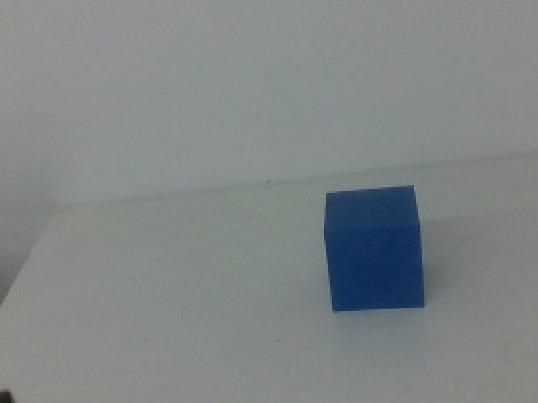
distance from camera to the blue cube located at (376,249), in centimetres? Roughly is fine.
46 centimetres

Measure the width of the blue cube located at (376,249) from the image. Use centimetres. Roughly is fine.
5 centimetres

